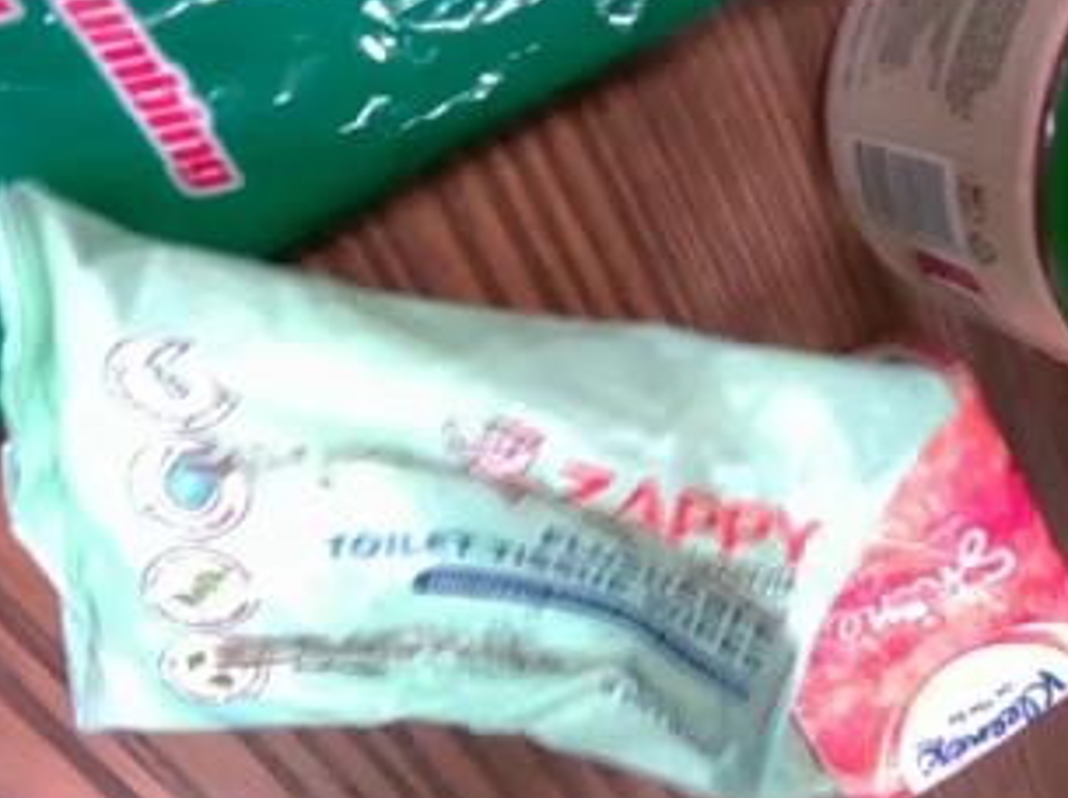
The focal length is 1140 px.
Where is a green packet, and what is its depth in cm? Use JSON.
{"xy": [393, 509], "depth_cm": 14.2}
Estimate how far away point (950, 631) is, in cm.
19.1
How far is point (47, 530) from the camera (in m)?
0.144
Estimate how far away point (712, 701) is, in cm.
16.4
